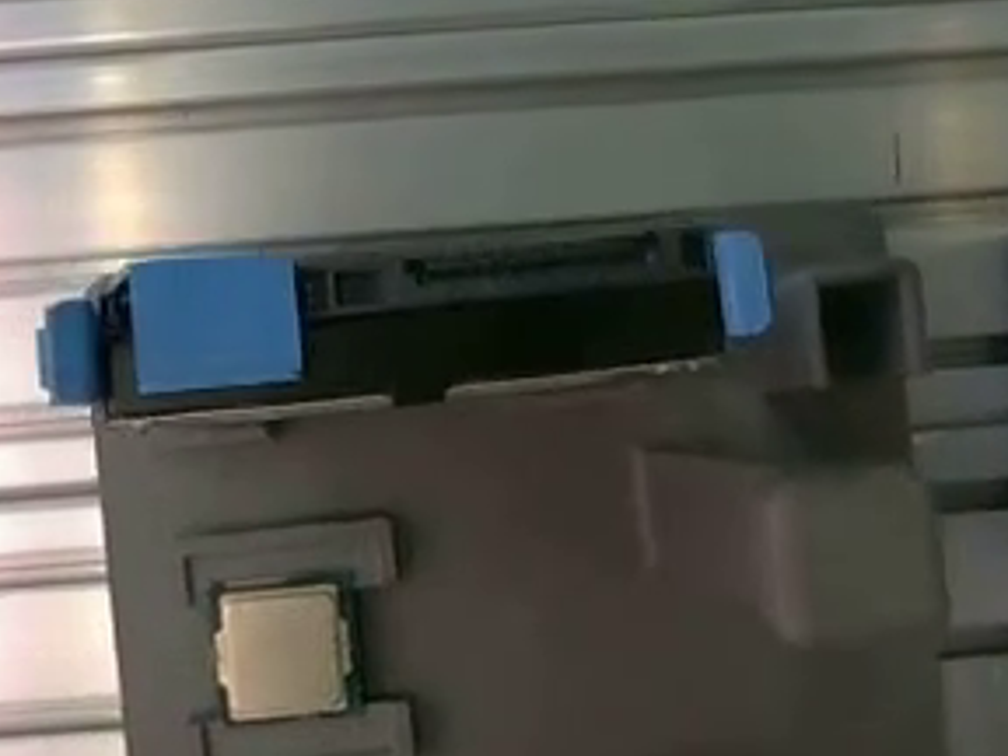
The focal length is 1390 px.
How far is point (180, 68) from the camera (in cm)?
38.1
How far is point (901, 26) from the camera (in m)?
0.385
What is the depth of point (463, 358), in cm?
22.3
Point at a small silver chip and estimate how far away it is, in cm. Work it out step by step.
Location: (281, 638)
Edges: (219, 658), (351, 646)
Apparent span = √((351 − 219)² + (658 − 646)²) = 133 px
True span ≈ 3.4 cm
Depth = focal length × true span / apparent span = 1390 × 3.4 / 133 = 35.5 cm
